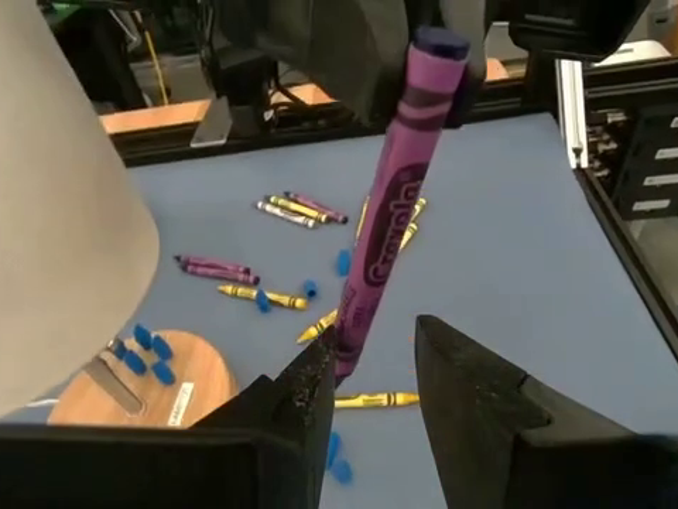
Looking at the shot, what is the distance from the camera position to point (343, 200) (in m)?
0.506

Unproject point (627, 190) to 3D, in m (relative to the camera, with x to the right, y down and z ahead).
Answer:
(0.385, -0.086, 0.622)

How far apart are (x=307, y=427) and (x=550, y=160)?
51.9cm

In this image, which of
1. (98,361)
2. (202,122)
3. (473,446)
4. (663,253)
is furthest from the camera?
(663,253)

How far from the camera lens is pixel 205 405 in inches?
12.55

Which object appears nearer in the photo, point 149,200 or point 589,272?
point 589,272

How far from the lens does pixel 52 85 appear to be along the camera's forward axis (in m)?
0.162

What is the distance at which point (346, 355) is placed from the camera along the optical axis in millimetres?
115

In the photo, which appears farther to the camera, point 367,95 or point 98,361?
point 98,361

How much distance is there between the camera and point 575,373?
0.335 meters

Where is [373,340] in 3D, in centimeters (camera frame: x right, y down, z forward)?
(2.8, 7.0, 37.6)

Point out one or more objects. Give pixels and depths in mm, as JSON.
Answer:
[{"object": "purple crayon", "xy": [391, 226], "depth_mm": 88}]

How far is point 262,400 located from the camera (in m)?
0.064

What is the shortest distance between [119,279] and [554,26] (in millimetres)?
197

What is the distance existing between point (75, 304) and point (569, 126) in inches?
19.59

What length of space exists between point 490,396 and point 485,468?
0.011 metres

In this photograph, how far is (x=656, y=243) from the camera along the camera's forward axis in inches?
53.21

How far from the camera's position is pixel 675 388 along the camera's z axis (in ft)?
1.045
